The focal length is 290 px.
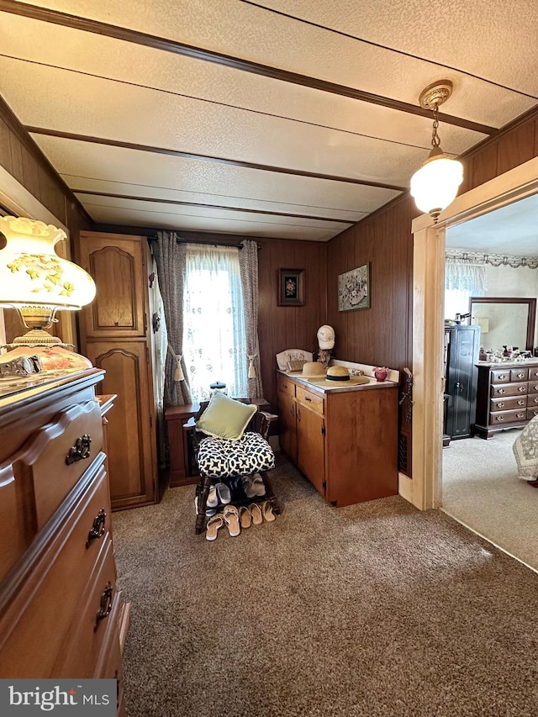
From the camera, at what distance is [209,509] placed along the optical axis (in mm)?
2170

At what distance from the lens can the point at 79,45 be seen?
1065mm

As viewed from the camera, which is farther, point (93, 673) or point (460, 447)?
point (460, 447)

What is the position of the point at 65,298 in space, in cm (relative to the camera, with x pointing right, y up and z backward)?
(-75, 22, -107)

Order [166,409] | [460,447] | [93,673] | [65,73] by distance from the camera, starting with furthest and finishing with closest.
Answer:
[460,447]
[166,409]
[65,73]
[93,673]

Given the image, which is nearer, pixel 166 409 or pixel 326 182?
pixel 326 182

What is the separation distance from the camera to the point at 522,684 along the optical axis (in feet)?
3.60

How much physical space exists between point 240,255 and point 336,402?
1.88 m

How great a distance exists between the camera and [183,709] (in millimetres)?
1050

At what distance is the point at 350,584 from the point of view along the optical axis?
1550 millimetres

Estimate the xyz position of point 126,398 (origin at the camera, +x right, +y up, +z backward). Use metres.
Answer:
(-1.12, -0.32, -2.28)

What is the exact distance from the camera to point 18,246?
0.97 meters

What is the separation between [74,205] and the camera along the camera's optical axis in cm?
230

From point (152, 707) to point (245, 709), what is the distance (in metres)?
0.34

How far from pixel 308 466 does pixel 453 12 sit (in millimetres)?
2667

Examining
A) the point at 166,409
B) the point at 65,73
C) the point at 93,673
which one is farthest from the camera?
the point at 166,409

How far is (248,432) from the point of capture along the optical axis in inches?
101

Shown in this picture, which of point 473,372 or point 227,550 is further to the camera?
point 473,372

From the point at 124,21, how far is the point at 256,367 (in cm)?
256

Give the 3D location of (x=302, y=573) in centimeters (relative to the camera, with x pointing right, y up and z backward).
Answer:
(19, -121, -163)

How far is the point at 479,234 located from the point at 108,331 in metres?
4.05

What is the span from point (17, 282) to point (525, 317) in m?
5.82

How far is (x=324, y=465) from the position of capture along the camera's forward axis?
7.36ft
